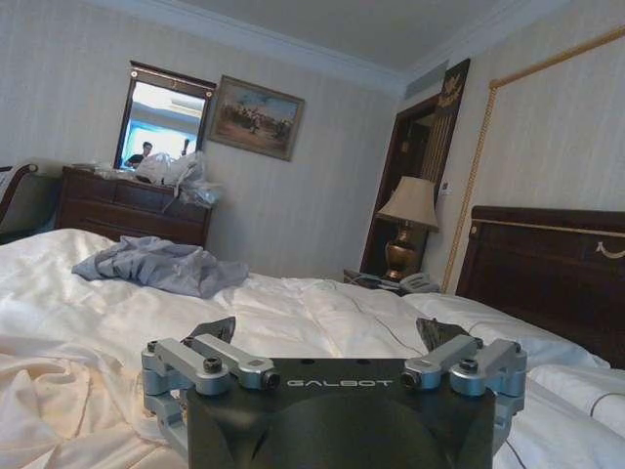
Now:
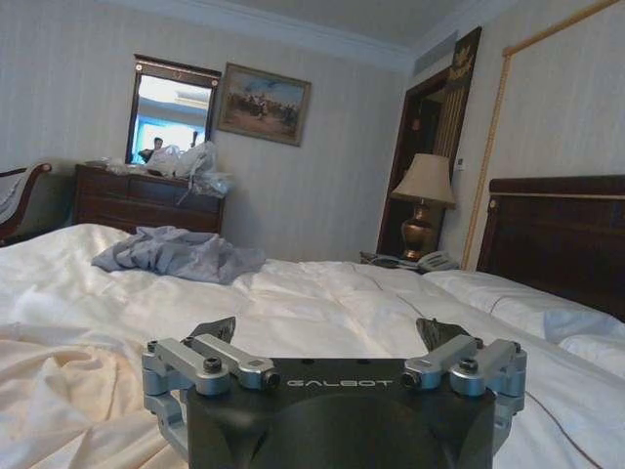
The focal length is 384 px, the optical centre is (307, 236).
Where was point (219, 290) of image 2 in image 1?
[199, 304]
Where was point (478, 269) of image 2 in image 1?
[457, 293]
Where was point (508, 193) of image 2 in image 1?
[489, 221]
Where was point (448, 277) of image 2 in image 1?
[428, 299]
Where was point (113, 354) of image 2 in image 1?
[87, 368]
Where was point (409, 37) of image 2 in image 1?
[402, 62]
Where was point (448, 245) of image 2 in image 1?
[430, 268]
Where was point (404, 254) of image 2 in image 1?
[387, 274]
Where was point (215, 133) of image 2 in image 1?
[206, 143]
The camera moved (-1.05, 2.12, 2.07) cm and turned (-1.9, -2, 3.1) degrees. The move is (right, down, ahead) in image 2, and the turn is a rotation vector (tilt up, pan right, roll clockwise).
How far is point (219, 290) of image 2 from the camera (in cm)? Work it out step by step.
Same point in image 1: (199, 304)
Lens distortion: small
With the camera's turn undone = (199, 304) rotated by (1.9, 2, -3.1) degrees = (217, 296)
Disparity in y = 296 - 290 = 6 px, too small to triangulate
Depth ≈ 108.7 cm
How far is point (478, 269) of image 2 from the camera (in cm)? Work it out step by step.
Same point in image 1: (457, 293)
Lens distortion: small
With the camera's turn undone = (457, 293) rotated by (1.9, 2, -3.1) degrees = (475, 272)
Disparity in x = 475 - 478 = -3 px, too small to triangulate
Depth ≈ 216.4 cm
